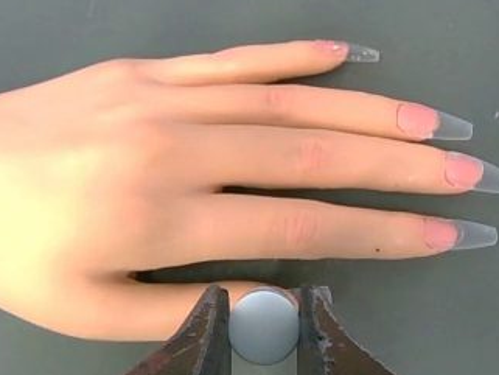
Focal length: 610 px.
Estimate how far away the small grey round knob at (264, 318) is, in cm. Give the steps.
Real size ≈ 1.5 cm
Endpoints: (264, 290), (264, 364)
Size in the image = 364 − 290 = 74 px
Distance from the camera = focal length × real size / size in the image = 610 × 1.5 / 74 = 12.4 cm
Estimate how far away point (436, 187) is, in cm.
17.7
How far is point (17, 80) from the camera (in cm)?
21.8
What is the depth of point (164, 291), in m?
0.18
